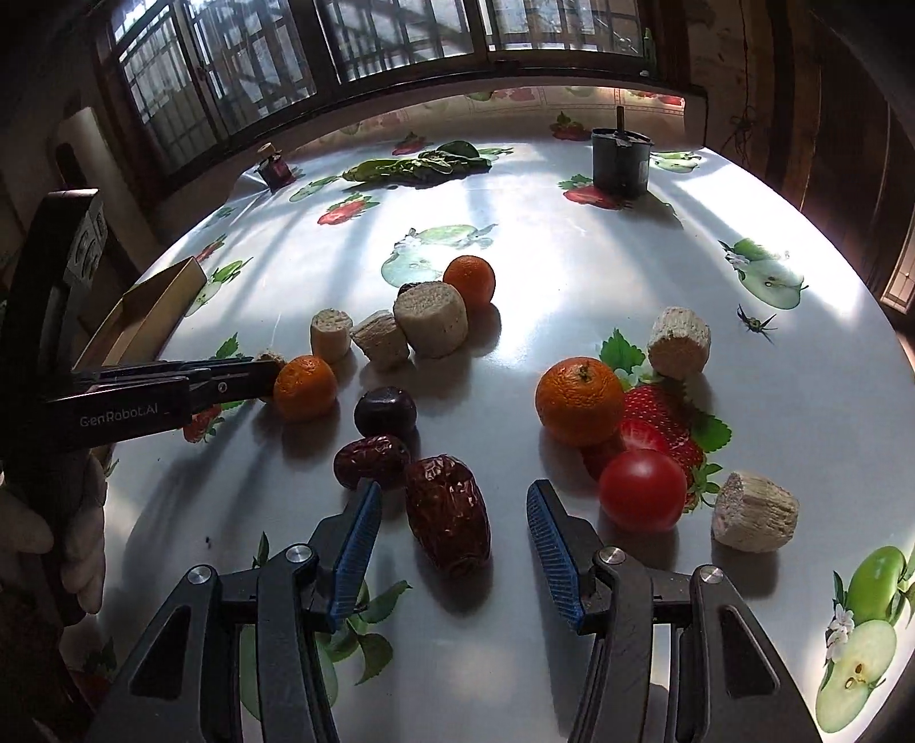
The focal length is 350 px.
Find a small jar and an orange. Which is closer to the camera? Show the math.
Small jar: at (274, 171), depth: about 52.6 cm
Orange: at (579, 393), depth: about 11.9 cm
Comparison: 11.9 < 52.6
Closer to the camera: orange
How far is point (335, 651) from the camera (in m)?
0.102
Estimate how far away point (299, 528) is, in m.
0.136
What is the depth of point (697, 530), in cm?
10.3
